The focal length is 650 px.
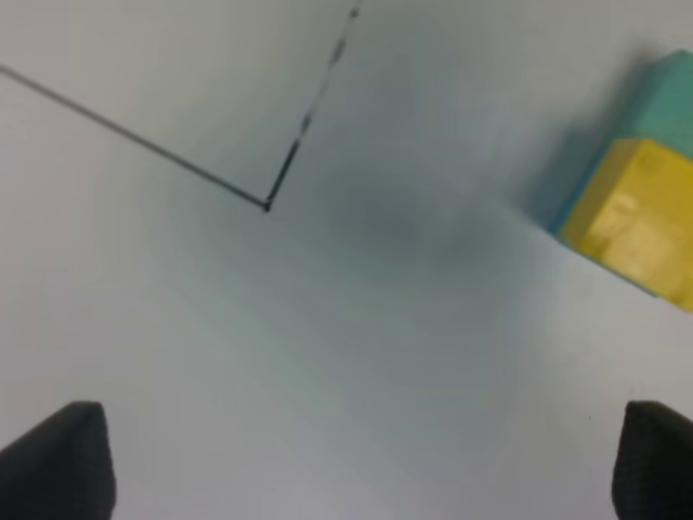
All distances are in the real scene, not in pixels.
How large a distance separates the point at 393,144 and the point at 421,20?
0.052m

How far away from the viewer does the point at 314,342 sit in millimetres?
316

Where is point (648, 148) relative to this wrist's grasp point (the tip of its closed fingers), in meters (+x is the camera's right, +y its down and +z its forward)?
(0.089, -0.066, 0.084)

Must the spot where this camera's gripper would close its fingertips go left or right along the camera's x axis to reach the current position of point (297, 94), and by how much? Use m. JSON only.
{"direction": "left", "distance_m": 0.028}

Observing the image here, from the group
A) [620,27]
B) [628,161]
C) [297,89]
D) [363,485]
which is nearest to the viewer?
[628,161]

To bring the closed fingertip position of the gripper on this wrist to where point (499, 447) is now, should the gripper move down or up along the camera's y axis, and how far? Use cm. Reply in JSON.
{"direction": "down", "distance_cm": 5.6}

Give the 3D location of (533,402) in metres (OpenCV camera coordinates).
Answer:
(0.083, 0.064, 0.303)

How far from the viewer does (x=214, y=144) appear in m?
0.305

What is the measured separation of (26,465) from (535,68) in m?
0.244

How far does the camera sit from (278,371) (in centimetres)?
32.2

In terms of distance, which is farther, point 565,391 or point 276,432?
point 276,432

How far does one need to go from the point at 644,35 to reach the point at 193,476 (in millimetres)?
293

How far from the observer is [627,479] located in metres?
0.120

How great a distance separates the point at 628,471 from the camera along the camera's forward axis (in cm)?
11.9

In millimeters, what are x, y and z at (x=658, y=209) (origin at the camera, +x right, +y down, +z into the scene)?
(97, -17, 210)

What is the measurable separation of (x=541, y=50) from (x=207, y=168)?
15.6 centimetres

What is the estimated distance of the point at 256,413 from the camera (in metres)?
0.329

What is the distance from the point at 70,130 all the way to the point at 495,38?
0.200m

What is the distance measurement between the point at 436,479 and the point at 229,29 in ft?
0.754

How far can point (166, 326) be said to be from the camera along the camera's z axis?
0.328 meters

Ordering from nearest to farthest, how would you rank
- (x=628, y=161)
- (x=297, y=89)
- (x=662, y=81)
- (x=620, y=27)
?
(x=628, y=161) < (x=662, y=81) < (x=620, y=27) < (x=297, y=89)

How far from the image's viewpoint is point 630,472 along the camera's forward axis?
118mm

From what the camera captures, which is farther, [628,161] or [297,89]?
[297,89]

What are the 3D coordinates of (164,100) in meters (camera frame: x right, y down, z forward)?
(-0.087, -0.075, 0.304)

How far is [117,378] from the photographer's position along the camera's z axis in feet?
1.110

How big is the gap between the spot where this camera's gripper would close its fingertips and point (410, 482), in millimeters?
213

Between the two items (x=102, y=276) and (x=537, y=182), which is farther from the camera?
(x=102, y=276)
